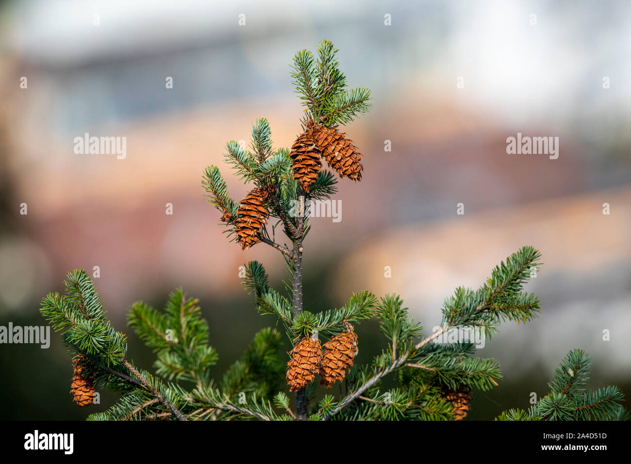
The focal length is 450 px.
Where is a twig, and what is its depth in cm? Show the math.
Location: (299, 296)
Opposite edges: (301, 189), (301, 420)
Apparent size = 420 - 189 = 231 px
Physical size ≈ 23.8 cm
Distance from the camera = focal length · physical size / apparent size = 450 · 23.8 / 231 = 46.4 cm
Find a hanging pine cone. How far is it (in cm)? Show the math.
Location: (338, 356)
Opposite edges: (324, 386), (352, 325)
Apparent size = √((352 - 324)² + (386 - 325)²) = 67 px
Physical size ≈ 6.3 cm
Distance from the camera = focal length · physical size / apparent size = 450 · 6.3 / 67 = 42.3 cm
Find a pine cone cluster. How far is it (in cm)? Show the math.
Location: (325, 149)
Opposite edges: (290, 153), (361, 157)
Apparent size = √((361 - 290)² + (157 - 153)²) = 71 px
Physical size ≈ 6.8 cm
Distance from the camera = focal length · physical size / apparent size = 450 · 6.8 / 71 = 43.1 cm
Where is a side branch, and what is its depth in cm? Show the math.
Location: (384, 373)
Opposite edges: (324, 419), (447, 325)
Apparent size = √((447 - 324)² + (419 - 325)²) = 155 px
Physical size ≈ 15.3 cm
Distance from the camera = focal length · physical size / apparent size = 450 · 15.3 / 155 = 44.4 cm
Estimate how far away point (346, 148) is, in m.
0.432
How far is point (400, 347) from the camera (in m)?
0.463
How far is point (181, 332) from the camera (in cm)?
32.8
